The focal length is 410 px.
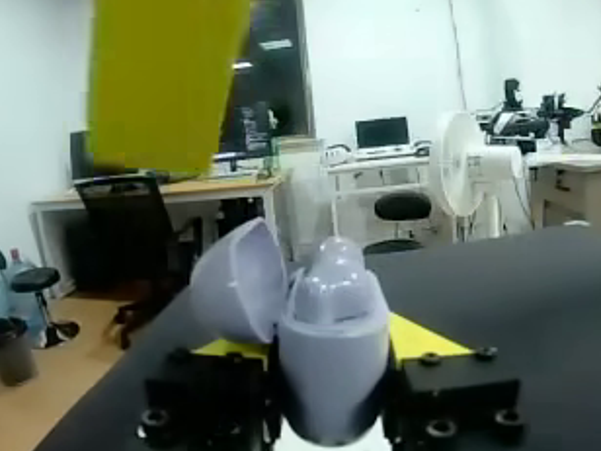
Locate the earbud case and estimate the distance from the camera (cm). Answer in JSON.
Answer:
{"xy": [332, 346], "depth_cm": 8.0}

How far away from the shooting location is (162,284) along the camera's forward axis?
6.710 ft

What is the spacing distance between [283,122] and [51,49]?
5.964ft

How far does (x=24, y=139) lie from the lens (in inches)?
85.62

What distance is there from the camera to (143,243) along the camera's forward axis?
183.5 cm

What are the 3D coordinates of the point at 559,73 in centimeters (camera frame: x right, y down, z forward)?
(173.0, -96.6, 221.1)

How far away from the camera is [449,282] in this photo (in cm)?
51.4

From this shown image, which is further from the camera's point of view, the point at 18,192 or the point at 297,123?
the point at 297,123

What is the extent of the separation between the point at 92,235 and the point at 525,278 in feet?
9.262

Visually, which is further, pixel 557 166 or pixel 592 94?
pixel 592 94

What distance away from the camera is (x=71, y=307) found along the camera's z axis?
2373 mm

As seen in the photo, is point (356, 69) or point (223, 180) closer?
point (223, 180)

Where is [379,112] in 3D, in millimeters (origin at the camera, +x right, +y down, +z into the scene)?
(526, -750, 2630)

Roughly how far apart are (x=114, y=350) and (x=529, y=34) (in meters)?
3.104

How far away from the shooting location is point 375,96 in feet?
8.562

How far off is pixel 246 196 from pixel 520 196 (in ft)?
4.517

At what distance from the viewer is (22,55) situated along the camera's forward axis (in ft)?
6.827

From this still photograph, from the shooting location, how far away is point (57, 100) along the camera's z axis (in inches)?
97.16
